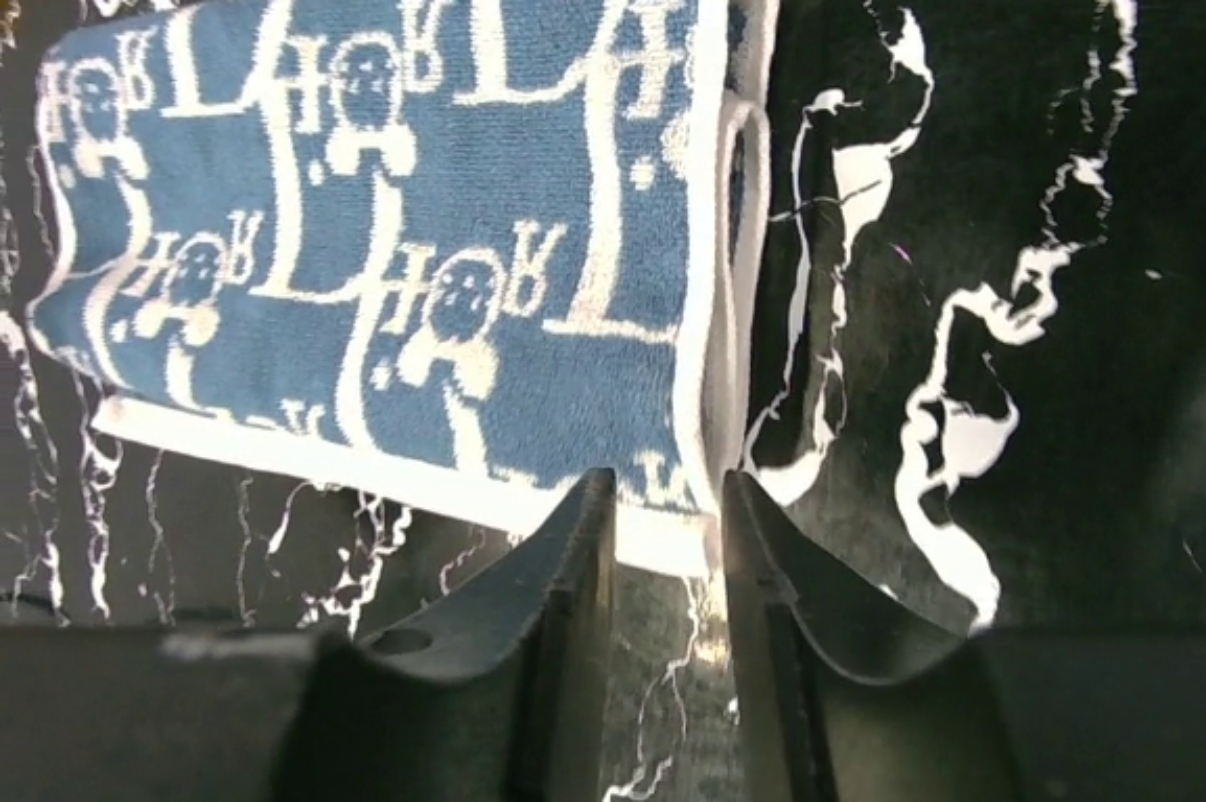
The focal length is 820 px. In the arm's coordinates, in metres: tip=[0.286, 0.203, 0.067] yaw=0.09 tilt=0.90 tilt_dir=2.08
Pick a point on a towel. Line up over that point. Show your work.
Towel: pixel (410, 228)
Spot straight below the gripper: (775, 448)
Offset right in the image ≈ -0.091 m
Offset up in the image ≈ 0.056 m
Image right, in the arm's axes = (cos(yaw), sin(yaw)) = (cos(0.09), sin(0.09)) = (0.996, 0.090)
Image up, in the arm's axes = (-sin(yaw), cos(yaw)) = (-0.090, 0.996)
Move = offset right × image right + offset up × image up = -0.091 × (0.996, 0.090) + 0.056 × (-0.090, 0.996) = (-0.096, 0.048) m
New position = tip + move = (0.286, 0.203) + (-0.096, 0.048) = (0.190, 0.251) m
Length of the move = √((-0.096)² + 0.048²) = 0.107 m
Lined up to begin with (within 0.02 m)? 0.107 ≥ 0.02, so no
